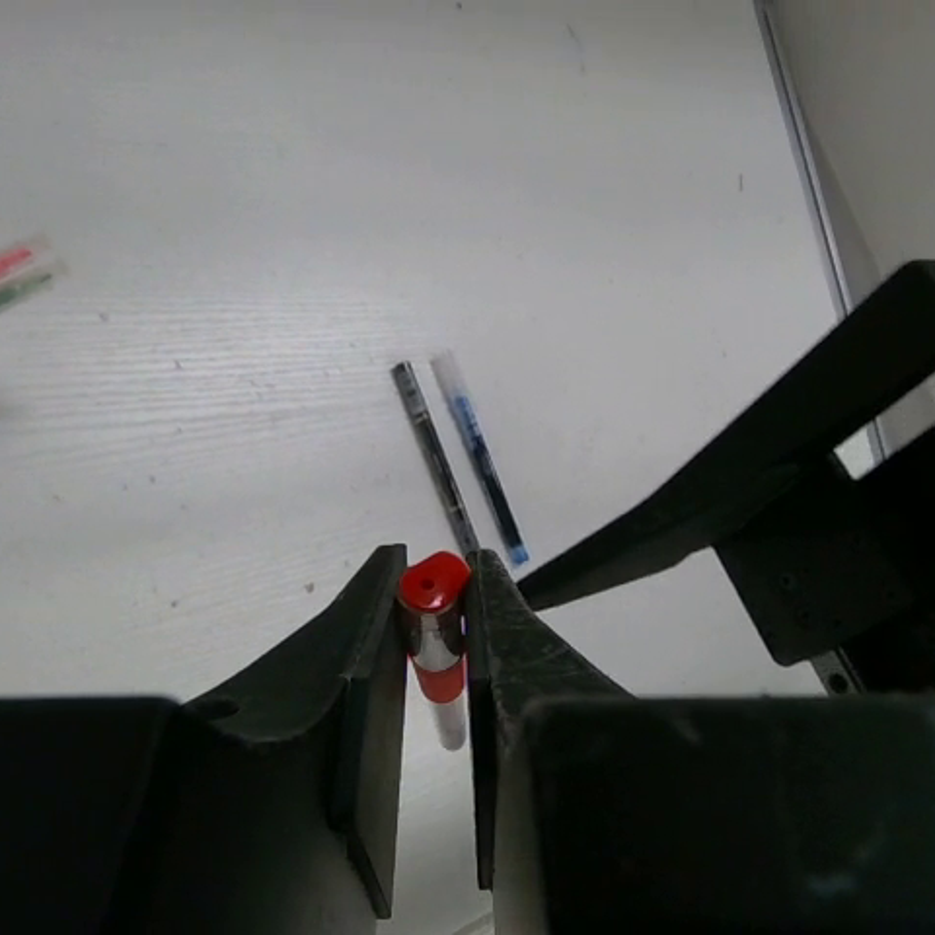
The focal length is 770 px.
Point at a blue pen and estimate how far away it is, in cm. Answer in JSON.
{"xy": [447, 371], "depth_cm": 48.2}
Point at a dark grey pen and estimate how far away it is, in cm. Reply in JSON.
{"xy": [404, 374], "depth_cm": 46.2}
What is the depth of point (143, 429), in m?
0.382
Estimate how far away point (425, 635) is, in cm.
13.6
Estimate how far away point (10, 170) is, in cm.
36.9
